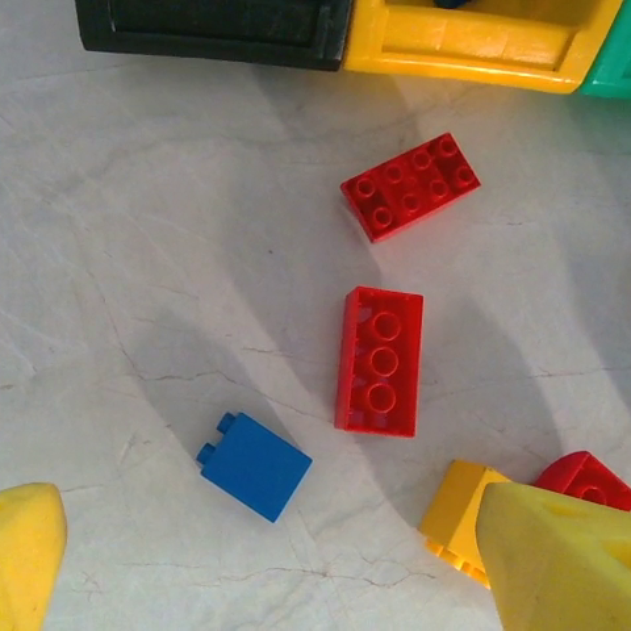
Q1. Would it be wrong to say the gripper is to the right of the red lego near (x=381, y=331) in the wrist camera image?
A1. yes

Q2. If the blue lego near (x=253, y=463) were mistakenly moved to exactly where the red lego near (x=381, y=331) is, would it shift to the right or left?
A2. right

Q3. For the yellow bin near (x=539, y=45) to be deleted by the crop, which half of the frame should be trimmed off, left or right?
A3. right

